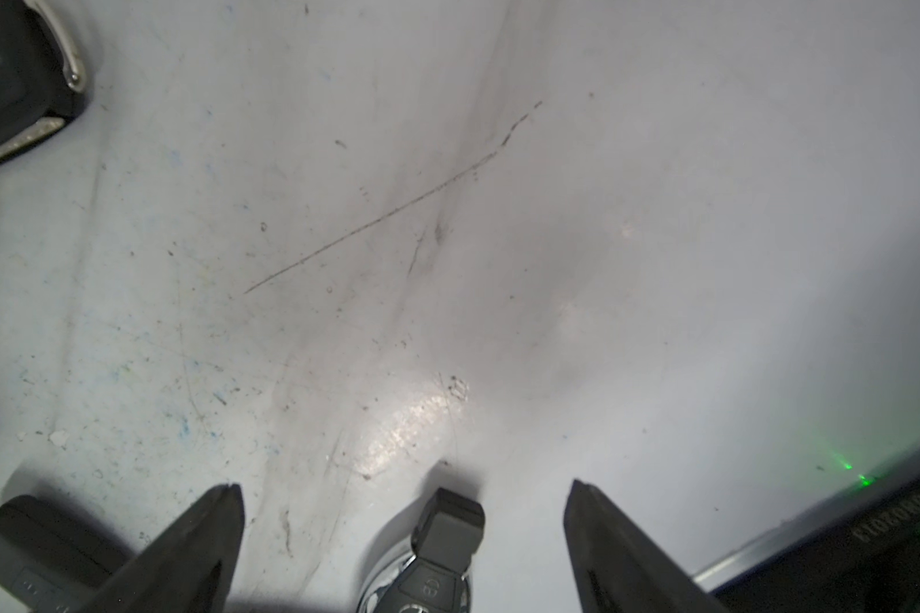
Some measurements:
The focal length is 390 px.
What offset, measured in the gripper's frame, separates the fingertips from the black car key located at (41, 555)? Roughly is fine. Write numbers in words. left by thirteen centimetres / down by five centimetres / forward by two centimetres
